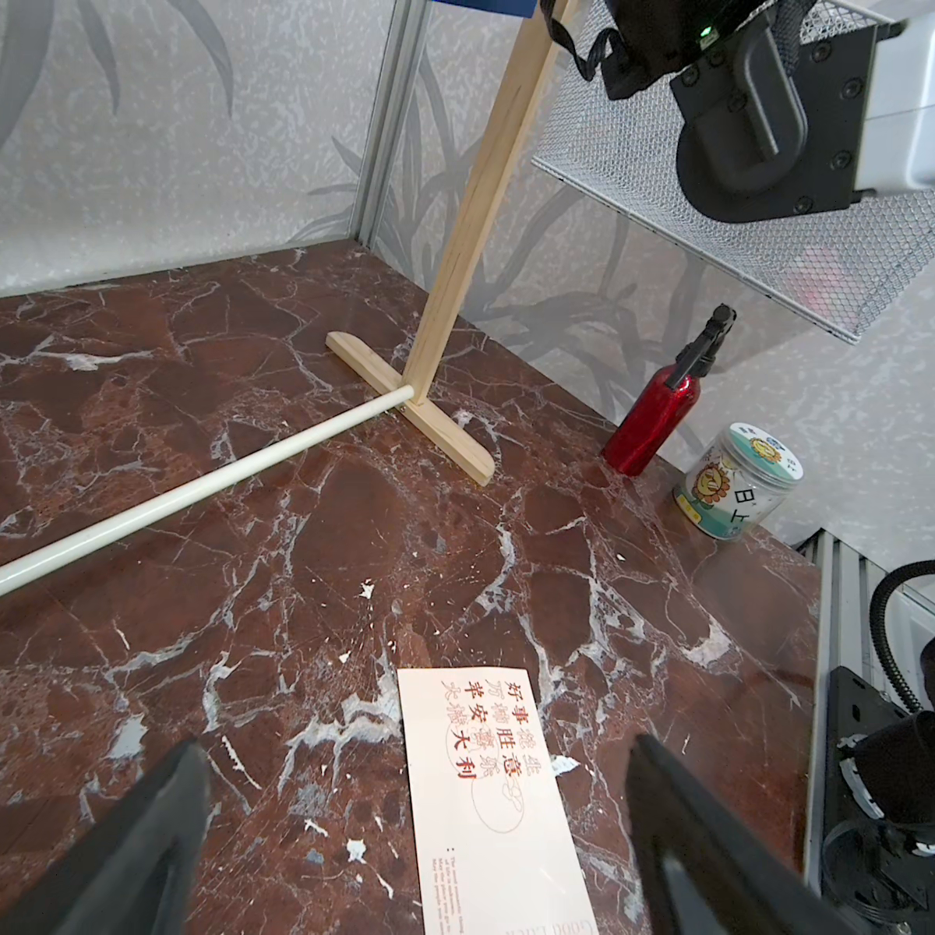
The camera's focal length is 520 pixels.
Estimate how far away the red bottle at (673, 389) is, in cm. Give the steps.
Real span ≈ 18.8 cm
Opposite edges: (616, 470), (731, 309)
Apparent span = √((731 - 616)² + (470 - 309)²) = 198 px
Depth = focal length · real span / apparent span = 520 · 18.8 / 198 = 49.4 cm
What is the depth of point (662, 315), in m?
0.639
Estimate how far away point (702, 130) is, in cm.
21.6
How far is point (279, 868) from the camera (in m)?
0.247
